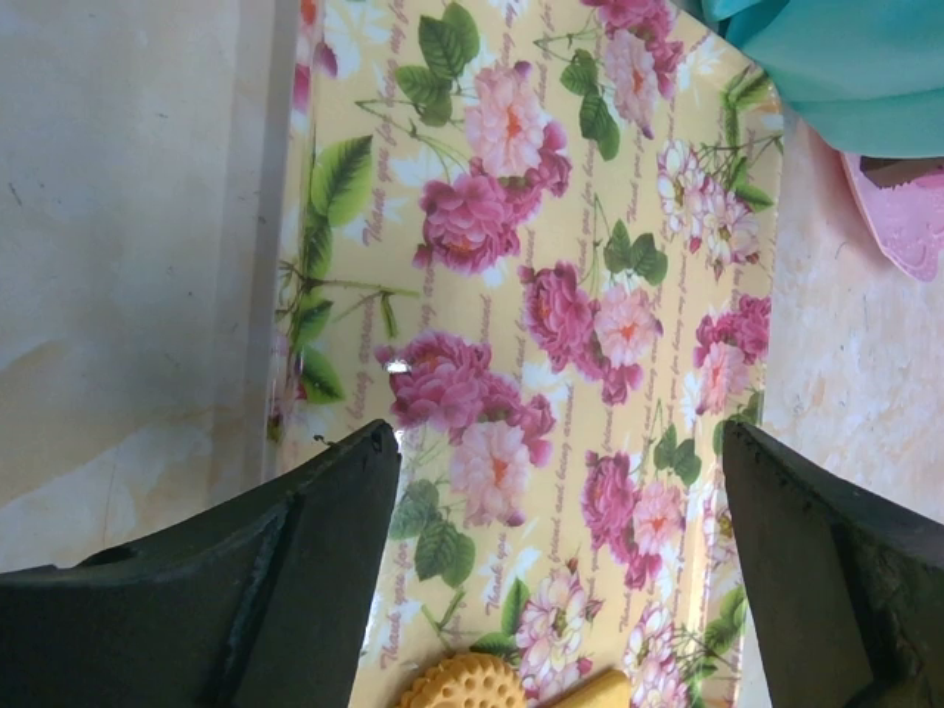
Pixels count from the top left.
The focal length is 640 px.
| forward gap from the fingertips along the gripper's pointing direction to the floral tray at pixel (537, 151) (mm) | 99 |
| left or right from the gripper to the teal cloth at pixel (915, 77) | right |
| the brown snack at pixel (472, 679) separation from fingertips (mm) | 86 |
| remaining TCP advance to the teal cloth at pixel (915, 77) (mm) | 118 |
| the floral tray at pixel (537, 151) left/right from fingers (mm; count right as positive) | -7 |
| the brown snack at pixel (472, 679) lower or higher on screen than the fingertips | lower |
